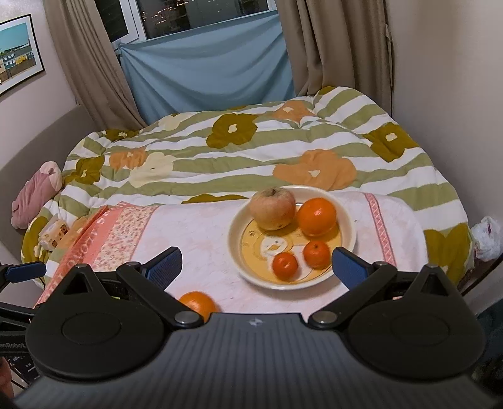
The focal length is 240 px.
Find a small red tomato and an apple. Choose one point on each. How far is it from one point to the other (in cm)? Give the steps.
Small red tomato: pixel (285, 266), depth ≈ 29.9 cm
Apple: pixel (271, 206), depth ≈ 34.8 cm
Difference in the image plane ≈ 7.9 cm
Depth difference = 34.8 - 29.9 = 4.9 cm
Straight-line distance = √(difference in the image plane² + depth difference²) = √(7.9² + 4.9²) = 9.3 cm
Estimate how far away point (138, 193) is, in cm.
91.2
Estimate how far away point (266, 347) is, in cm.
4.6
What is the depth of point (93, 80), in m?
1.225
